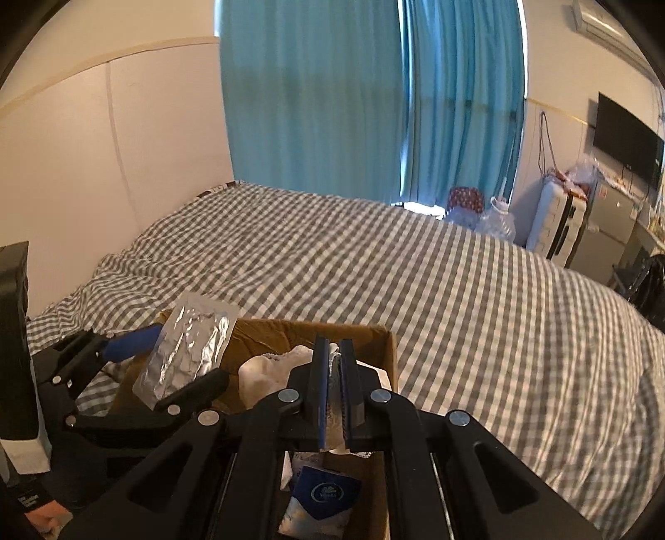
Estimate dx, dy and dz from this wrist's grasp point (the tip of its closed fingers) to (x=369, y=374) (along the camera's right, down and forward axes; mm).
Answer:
(13, 0, -36)

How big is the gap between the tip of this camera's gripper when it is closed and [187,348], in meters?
0.103

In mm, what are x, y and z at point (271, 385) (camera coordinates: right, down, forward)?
(-33, 57, 127)

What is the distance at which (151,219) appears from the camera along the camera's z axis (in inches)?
20.42

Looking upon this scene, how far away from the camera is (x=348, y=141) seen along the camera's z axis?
1216 millimetres

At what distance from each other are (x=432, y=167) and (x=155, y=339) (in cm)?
218.4

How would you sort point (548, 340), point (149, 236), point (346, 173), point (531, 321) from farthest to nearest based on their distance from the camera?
point (346, 173)
point (149, 236)
point (531, 321)
point (548, 340)

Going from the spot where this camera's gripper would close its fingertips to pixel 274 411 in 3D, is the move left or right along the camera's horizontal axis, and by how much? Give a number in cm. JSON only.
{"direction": "left", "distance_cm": 1.8}

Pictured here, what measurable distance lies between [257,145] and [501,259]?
2.742ft

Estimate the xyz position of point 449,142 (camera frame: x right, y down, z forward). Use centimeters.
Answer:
(92.1, -108.0, 167.5)

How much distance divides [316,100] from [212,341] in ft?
3.676

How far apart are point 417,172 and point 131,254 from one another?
207.6cm

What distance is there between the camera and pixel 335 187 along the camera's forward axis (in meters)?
1.280

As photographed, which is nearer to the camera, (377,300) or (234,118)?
(377,300)

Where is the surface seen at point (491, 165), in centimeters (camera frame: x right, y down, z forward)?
(124.5, -89.3, 159.4)

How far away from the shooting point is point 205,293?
0.364m

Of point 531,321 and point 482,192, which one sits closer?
point 531,321

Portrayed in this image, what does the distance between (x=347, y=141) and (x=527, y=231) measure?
153.5 centimetres

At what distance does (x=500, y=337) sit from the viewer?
0.871 feet

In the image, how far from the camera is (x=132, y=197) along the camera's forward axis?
45.4 centimetres

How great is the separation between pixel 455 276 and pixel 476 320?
3.07 inches

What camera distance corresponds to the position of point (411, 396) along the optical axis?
23.6 centimetres

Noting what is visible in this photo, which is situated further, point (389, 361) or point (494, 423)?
point (494, 423)

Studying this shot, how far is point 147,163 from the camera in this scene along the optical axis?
1.488 ft

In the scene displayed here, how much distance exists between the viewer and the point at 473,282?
1.085 feet

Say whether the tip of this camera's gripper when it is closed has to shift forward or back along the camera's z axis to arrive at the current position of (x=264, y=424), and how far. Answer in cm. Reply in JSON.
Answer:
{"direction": "back", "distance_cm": 6.8}

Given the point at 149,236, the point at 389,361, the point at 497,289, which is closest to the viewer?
the point at 389,361
